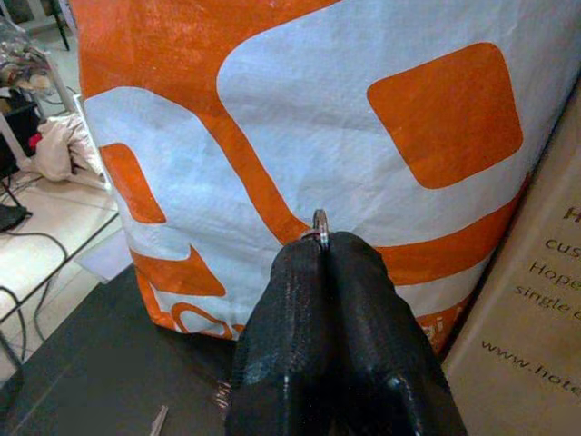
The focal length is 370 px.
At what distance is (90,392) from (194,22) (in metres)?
0.30

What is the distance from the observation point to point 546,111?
17.1 cm

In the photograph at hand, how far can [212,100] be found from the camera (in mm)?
183

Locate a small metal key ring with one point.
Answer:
(320, 221)

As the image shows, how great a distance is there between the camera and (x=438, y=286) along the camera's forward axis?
220 millimetres

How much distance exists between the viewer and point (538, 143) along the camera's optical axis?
0.584ft

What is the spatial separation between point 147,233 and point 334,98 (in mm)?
170

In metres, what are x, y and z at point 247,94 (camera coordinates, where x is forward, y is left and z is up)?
(0.174, 0.020, 0.056)

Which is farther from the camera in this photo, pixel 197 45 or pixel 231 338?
pixel 231 338

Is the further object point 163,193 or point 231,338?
point 231,338

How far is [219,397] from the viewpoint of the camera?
0.29 m

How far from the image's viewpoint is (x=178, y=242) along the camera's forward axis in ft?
0.82

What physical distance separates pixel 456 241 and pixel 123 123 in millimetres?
204

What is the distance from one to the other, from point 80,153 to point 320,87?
1.44m

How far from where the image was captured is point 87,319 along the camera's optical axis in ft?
1.16

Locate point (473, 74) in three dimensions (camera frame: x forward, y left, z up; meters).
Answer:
(0.151, -0.076, 0.058)

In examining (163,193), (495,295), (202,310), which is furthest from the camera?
(202,310)

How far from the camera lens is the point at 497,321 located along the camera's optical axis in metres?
0.18
